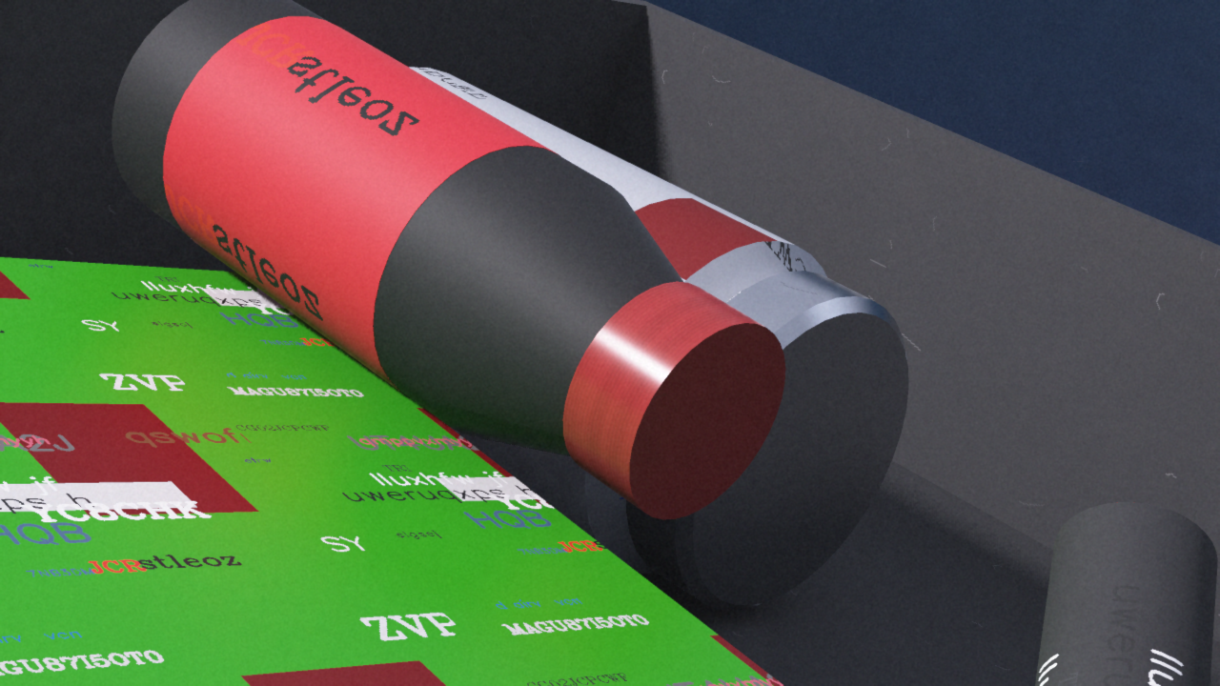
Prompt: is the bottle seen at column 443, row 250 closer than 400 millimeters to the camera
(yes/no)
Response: Yes

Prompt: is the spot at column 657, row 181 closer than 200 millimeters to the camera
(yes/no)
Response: No

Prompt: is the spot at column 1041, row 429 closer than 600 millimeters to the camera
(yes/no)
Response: Yes

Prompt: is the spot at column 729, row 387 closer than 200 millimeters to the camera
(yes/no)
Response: No

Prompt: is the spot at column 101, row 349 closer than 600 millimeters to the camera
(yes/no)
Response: Yes

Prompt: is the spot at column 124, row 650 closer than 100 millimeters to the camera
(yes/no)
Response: No

